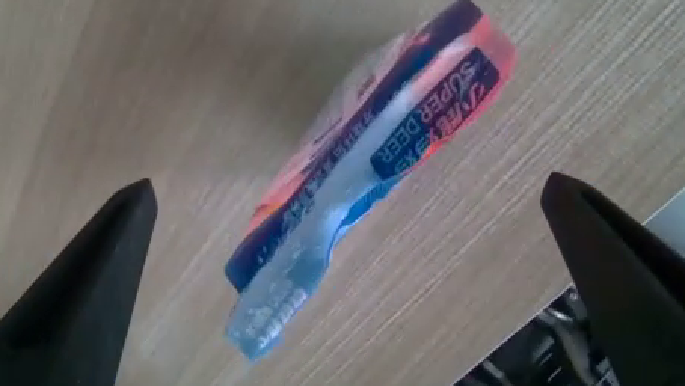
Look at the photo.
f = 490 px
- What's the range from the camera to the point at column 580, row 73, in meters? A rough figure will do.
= 0.26
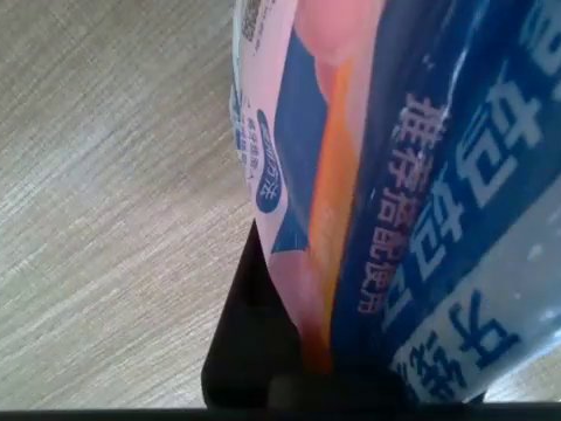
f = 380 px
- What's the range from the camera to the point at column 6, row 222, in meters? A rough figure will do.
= 0.17
